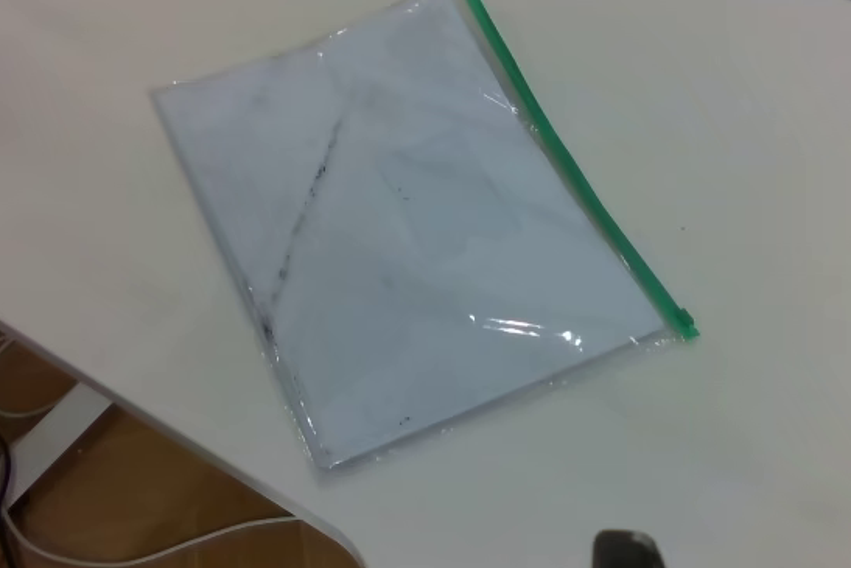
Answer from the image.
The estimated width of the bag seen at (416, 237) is 23.4 cm.
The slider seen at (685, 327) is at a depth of 56.3 cm.
